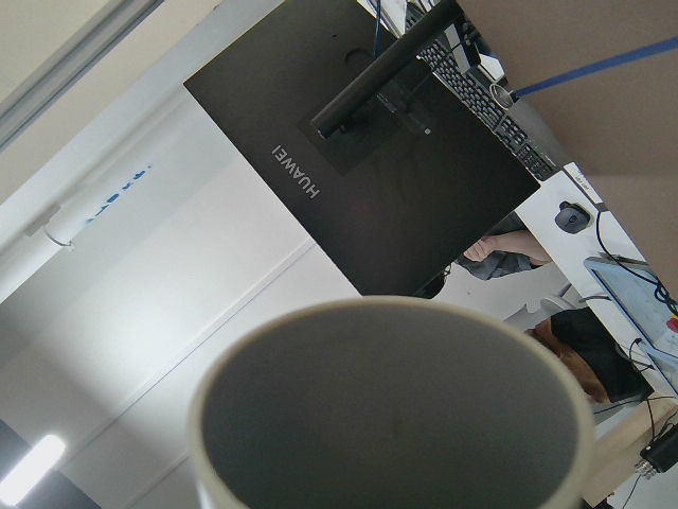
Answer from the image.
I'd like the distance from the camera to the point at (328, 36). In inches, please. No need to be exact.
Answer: 32
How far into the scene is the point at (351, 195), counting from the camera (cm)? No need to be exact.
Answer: 76
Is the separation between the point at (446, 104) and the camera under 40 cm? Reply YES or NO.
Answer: NO
